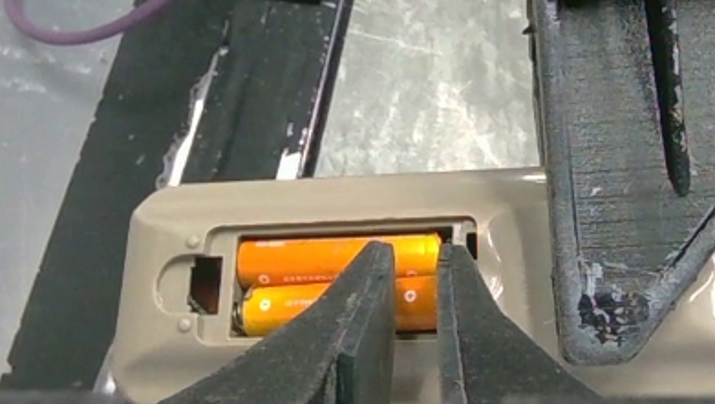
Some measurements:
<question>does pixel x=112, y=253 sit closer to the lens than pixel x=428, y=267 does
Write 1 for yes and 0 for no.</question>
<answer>0</answer>
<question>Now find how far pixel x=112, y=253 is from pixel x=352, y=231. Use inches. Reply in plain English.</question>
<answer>Around 11.6 inches, point to point.</answer>
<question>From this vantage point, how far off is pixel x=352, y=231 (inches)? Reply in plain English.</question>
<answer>Approximately 6.5 inches.</answer>
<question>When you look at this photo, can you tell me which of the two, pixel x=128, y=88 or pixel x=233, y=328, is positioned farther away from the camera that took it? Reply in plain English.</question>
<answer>That would be pixel x=128, y=88.</answer>
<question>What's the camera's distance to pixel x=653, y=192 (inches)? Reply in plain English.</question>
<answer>5.5 inches, roughly.</answer>
